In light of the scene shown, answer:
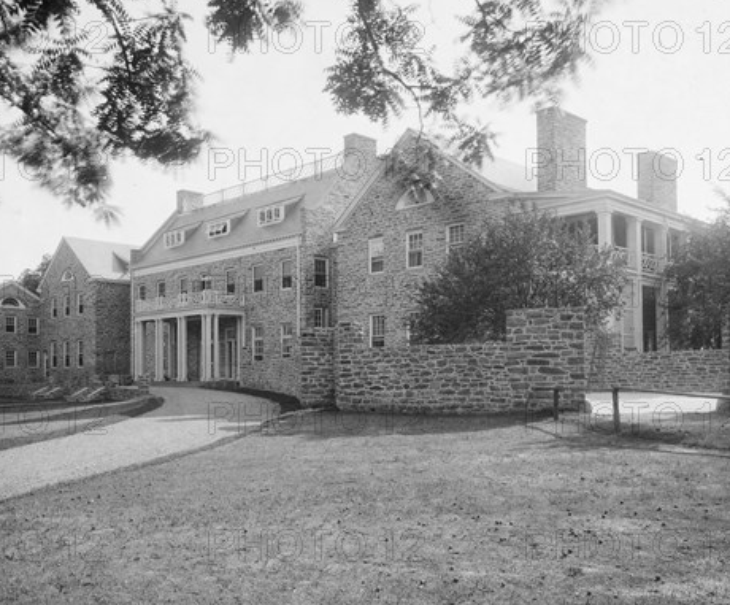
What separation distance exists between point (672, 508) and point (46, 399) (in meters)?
27.1

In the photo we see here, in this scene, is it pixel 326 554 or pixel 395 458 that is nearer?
pixel 326 554

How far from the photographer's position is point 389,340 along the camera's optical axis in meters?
30.2

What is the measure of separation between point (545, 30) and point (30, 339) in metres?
53.3

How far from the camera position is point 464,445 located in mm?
11882

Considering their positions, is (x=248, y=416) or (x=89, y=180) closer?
(x=89, y=180)

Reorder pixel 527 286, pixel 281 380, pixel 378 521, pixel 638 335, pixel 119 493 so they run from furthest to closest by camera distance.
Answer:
pixel 281 380, pixel 638 335, pixel 527 286, pixel 119 493, pixel 378 521

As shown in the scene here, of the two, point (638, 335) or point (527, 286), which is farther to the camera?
point (638, 335)

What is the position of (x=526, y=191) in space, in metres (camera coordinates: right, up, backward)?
(5.70, 3.94, -27.76)

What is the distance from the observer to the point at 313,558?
21.3 feet

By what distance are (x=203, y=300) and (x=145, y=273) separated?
8.98 m

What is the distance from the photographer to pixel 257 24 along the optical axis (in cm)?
539

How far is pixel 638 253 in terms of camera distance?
2689 centimetres

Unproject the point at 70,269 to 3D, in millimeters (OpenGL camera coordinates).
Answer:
(-18647, 2116, -49709)

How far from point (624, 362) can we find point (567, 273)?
504cm

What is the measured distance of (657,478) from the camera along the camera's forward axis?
879cm

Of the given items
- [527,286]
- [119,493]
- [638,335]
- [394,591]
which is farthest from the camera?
[638,335]

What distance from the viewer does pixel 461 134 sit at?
5.56m

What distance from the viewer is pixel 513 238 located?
1996 centimetres

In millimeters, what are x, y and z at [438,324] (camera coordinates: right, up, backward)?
(1878, -563, -20021)

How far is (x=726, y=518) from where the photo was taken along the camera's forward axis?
7.09 metres

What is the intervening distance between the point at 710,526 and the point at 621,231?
23.8 metres

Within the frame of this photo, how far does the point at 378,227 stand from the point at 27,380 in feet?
102
